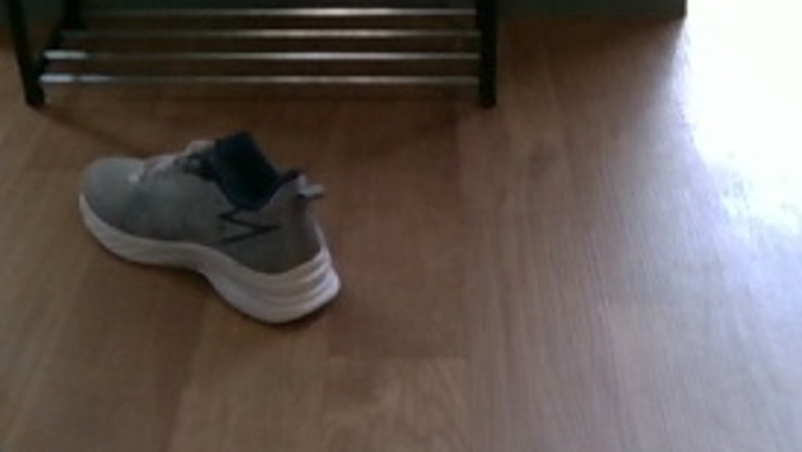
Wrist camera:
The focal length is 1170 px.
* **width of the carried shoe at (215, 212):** 11.5 cm
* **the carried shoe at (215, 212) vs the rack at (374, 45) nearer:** the carried shoe
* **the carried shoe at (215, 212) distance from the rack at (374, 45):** 48.2 cm
